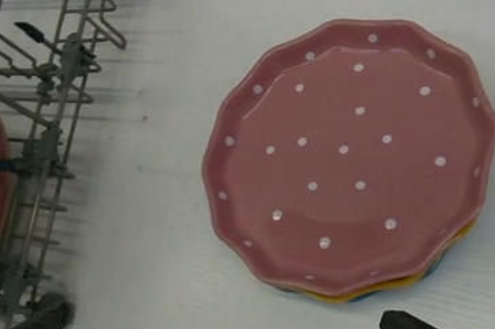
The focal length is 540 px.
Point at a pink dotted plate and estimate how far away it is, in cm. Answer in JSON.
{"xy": [351, 150], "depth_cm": 35.1}
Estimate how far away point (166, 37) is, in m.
0.487
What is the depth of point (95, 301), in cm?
45.9
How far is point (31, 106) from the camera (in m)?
0.523
